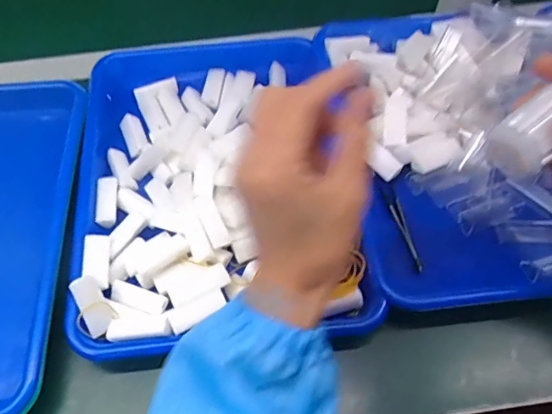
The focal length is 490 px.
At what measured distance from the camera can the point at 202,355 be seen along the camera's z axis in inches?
11.26

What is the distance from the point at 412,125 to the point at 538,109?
147 mm

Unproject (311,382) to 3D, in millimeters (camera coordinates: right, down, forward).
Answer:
(21, 103, 293)

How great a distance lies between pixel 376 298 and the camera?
38.8cm

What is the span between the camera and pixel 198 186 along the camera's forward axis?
42.7 cm

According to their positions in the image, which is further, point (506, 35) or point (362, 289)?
point (506, 35)

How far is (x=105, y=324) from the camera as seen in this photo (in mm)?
372

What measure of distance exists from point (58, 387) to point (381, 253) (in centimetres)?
27.8

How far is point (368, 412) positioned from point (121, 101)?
1.387ft

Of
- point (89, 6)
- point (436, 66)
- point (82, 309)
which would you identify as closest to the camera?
point (82, 309)

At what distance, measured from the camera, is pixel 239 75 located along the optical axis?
0.515 meters

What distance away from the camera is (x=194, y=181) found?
430mm

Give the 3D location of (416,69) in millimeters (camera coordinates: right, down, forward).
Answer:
(143, -139, 513)

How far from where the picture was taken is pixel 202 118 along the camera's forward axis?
0.489m

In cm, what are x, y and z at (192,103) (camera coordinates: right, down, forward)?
(-8.7, -10.7, 50.6)

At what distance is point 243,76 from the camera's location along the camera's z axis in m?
0.514

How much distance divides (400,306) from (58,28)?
63.50 inches

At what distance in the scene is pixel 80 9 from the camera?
59.88 inches

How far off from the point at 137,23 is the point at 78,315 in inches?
51.28

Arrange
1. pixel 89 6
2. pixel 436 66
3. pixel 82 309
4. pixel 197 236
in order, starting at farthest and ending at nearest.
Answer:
pixel 89 6 → pixel 436 66 → pixel 197 236 → pixel 82 309

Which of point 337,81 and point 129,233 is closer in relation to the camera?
point 337,81

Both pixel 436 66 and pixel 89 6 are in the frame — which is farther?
pixel 89 6

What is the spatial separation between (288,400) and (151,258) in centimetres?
17.6
